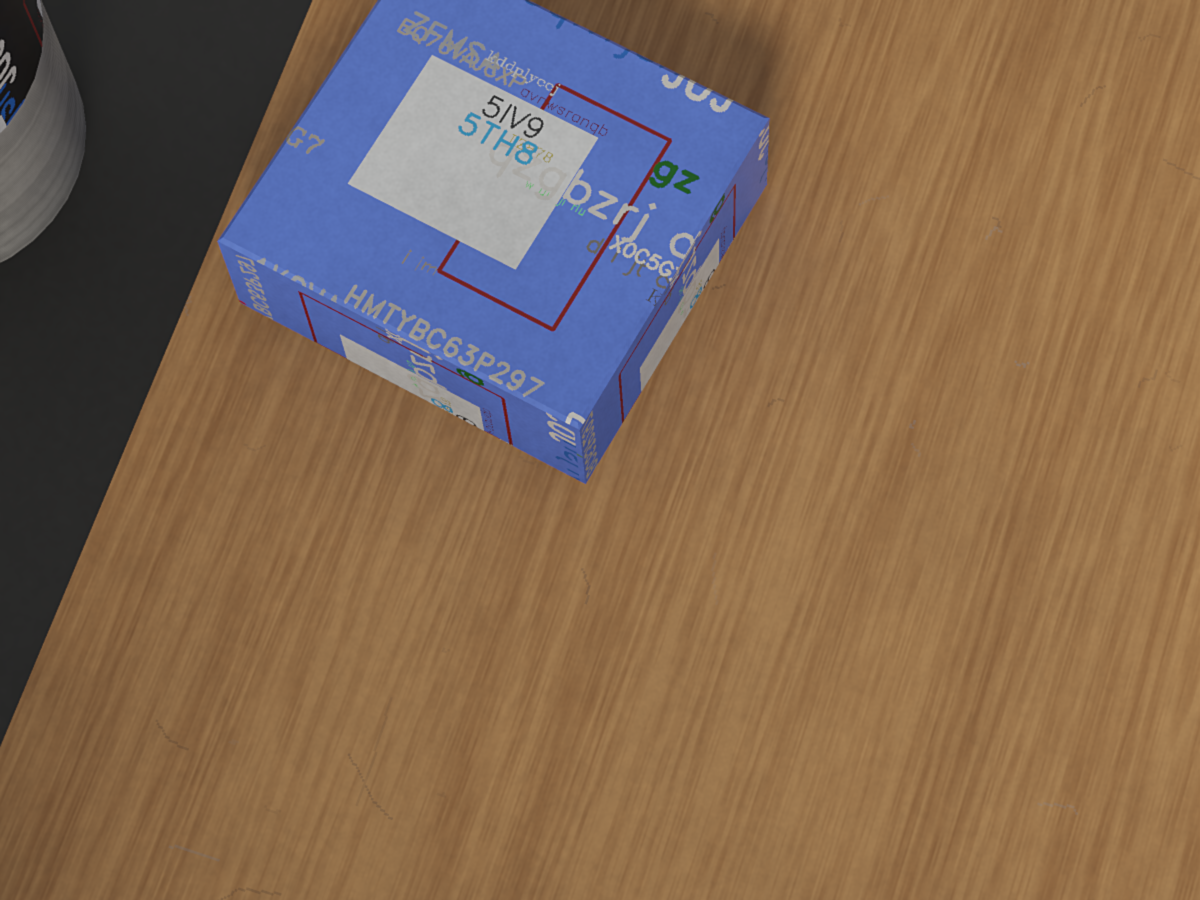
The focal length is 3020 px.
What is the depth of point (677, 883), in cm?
52.5
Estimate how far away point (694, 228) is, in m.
0.537
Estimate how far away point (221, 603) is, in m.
0.546
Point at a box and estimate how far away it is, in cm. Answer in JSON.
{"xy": [499, 217], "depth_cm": 53.9}
